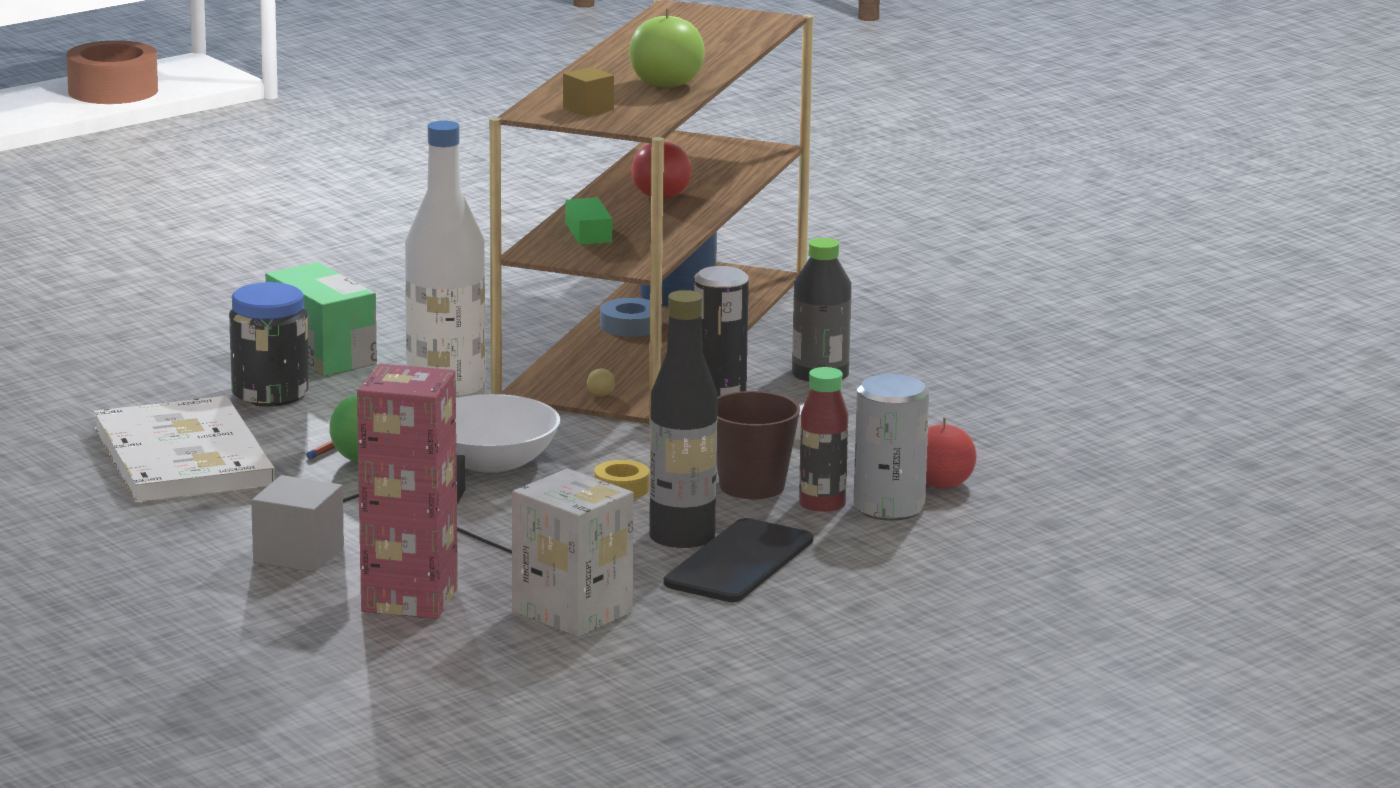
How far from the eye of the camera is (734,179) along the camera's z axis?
4.005 m

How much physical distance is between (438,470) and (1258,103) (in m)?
1.794

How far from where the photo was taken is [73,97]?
4.673 metres

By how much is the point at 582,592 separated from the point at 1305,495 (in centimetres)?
74.6

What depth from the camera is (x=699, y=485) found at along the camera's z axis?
3474 millimetres

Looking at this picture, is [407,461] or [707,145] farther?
[707,145]

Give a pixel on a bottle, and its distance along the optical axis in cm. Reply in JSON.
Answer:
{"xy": [446, 272], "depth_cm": 367.4}

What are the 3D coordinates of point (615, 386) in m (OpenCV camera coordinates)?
(-0.084, -0.007, 3.847)

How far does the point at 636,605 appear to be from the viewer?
11.076ft

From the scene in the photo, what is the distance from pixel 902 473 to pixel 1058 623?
25.6 centimetres

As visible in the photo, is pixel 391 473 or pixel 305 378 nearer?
pixel 391 473

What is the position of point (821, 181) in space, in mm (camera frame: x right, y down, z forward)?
(140, -246, 4475)

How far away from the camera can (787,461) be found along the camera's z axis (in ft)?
11.815

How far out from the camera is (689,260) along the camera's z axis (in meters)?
4.046

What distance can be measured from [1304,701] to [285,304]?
1111mm

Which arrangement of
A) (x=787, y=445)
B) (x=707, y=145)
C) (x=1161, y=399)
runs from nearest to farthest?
(x=787, y=445)
(x=1161, y=399)
(x=707, y=145)

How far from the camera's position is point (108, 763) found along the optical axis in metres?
3.081

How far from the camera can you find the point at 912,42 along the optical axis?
501.1 centimetres
